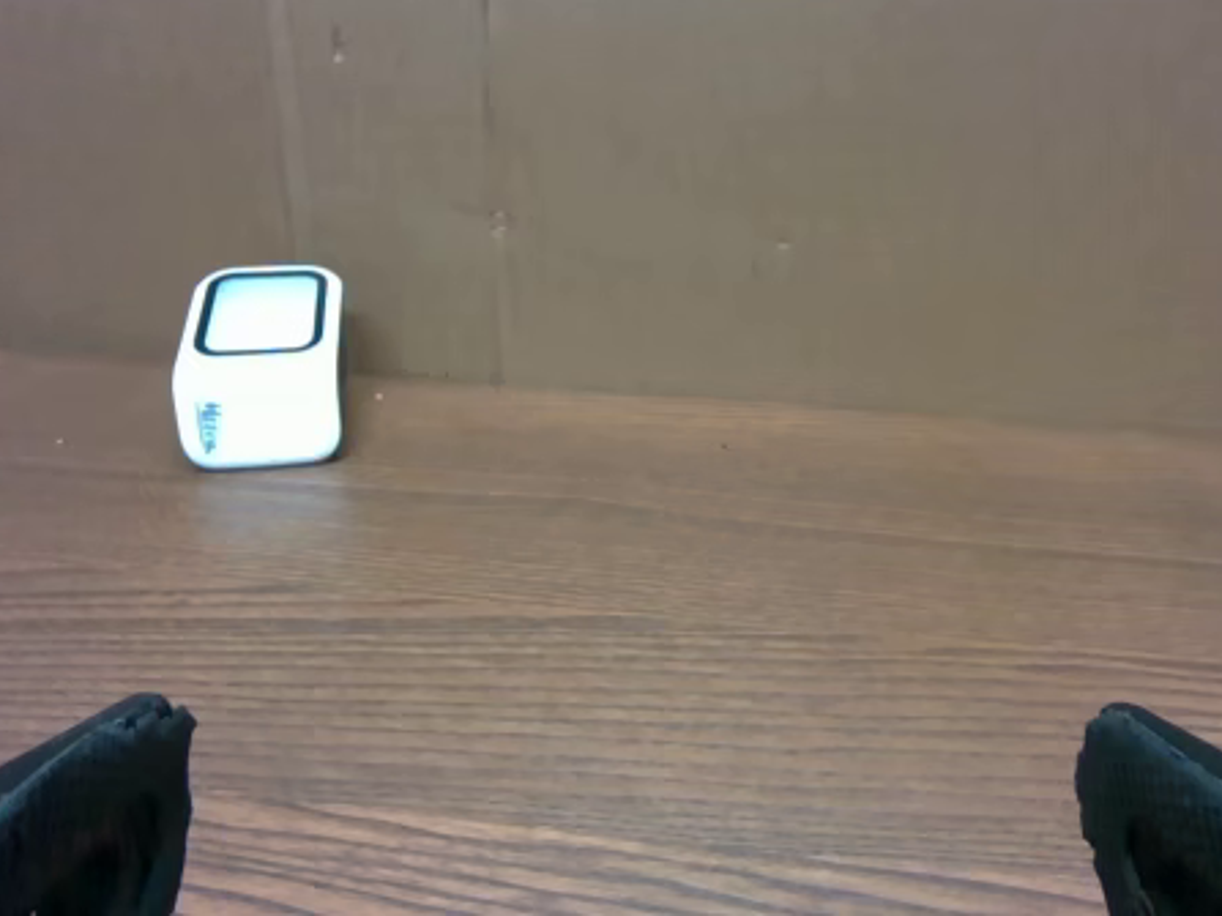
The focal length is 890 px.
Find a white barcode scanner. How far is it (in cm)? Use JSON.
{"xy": [261, 345], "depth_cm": 51.9}
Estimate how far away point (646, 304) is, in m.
0.613
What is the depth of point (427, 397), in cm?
62.4
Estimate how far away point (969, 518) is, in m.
0.500
